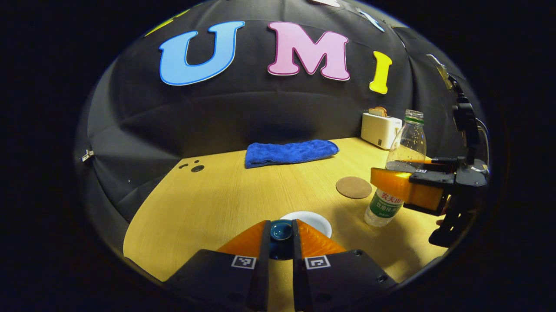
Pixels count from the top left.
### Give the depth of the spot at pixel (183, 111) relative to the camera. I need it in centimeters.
40.0

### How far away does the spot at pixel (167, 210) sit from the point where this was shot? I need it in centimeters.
24.4

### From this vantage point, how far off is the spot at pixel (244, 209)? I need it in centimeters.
26.8

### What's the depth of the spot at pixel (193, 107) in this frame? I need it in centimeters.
40.2

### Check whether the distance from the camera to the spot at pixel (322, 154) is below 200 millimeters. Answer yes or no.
no

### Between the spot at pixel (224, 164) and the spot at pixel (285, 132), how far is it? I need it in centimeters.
28.0

